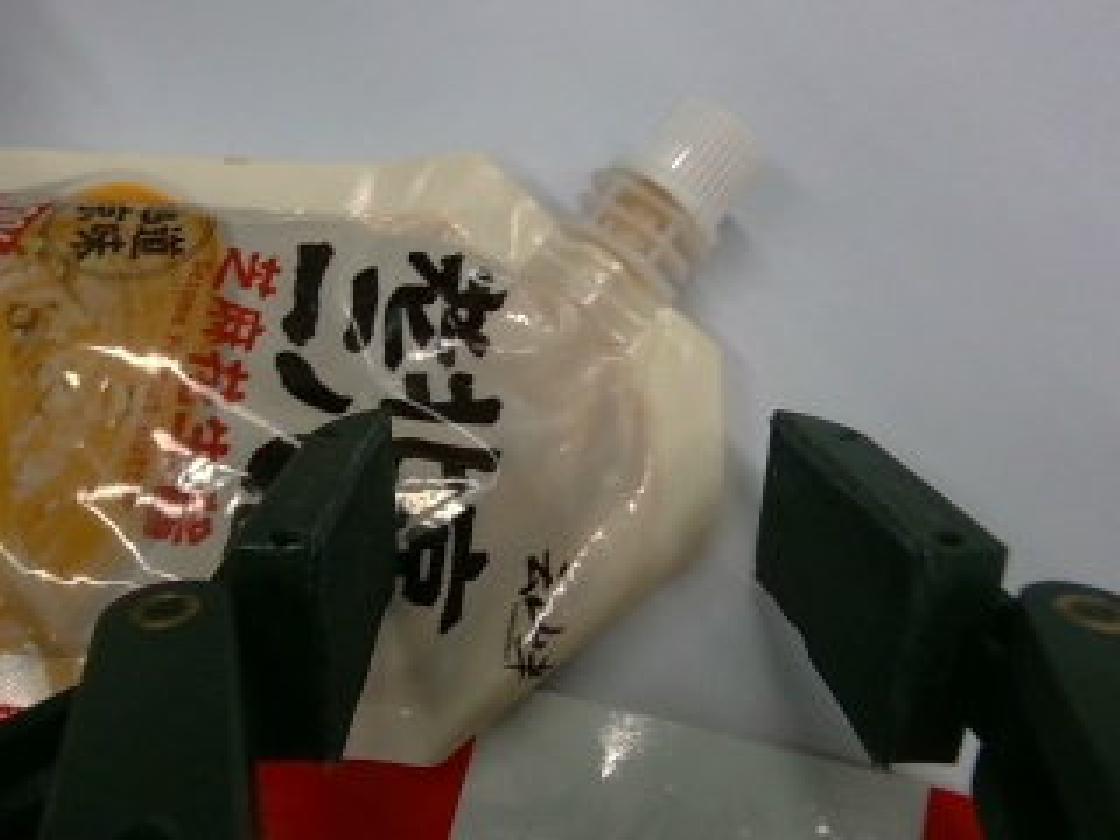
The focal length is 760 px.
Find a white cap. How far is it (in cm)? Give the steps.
Position in the image: (694, 159)
Edge pixels: (660, 125), (741, 196)
Size in pixels = sqrt((741 - 660)^2 + (196 - 125)^2) = 108 px
Real size: about 1.7 cm
Depth = focal length * real size / size in pixels = 760 * 1.7 / 108 = 12.0 cm
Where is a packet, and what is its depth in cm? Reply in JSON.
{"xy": [78, 323], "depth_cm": 10.8}
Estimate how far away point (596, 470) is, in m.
0.11
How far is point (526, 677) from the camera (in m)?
0.10
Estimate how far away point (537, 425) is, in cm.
11.0
